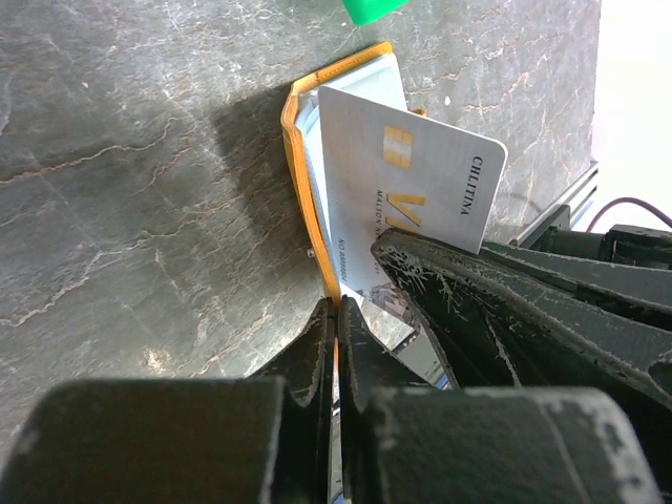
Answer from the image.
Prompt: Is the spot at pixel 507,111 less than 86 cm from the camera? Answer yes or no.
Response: yes

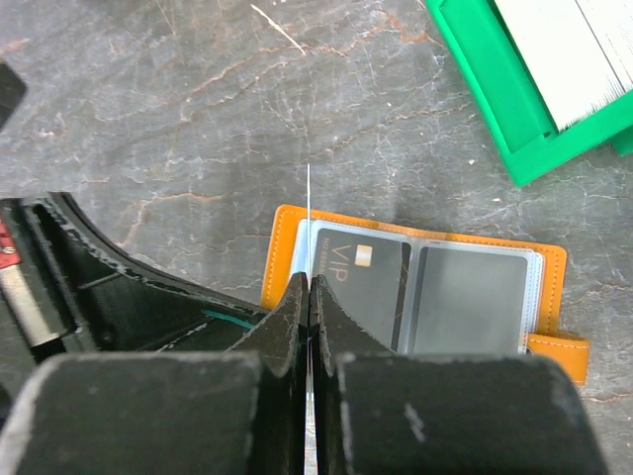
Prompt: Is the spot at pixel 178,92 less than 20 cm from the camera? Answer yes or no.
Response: no

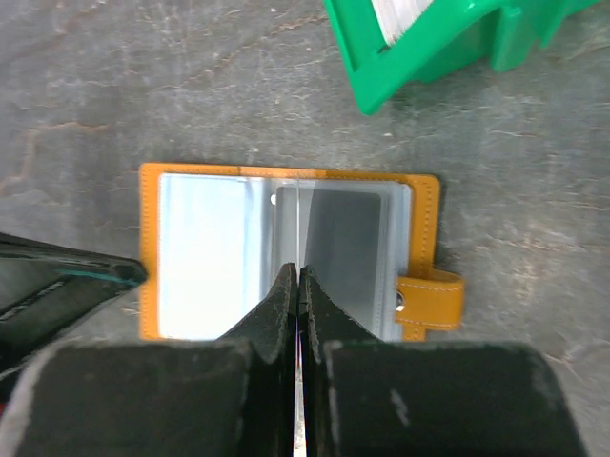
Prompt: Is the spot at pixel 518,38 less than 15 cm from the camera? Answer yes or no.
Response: yes

